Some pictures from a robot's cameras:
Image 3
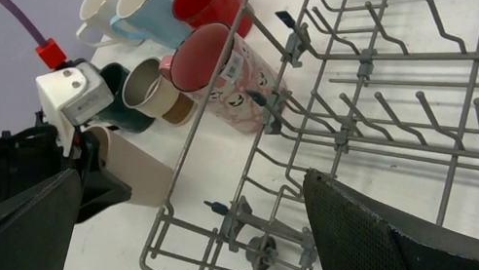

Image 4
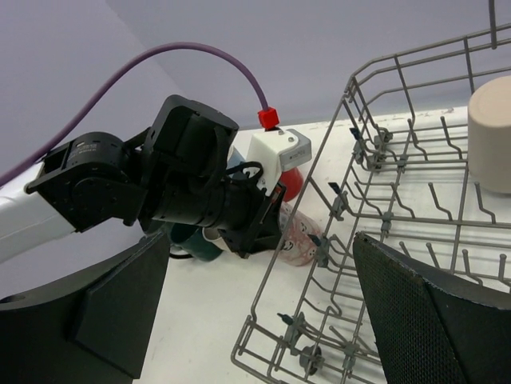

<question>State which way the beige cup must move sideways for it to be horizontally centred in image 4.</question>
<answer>left</answer>
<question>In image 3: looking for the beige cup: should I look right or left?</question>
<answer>left</answer>
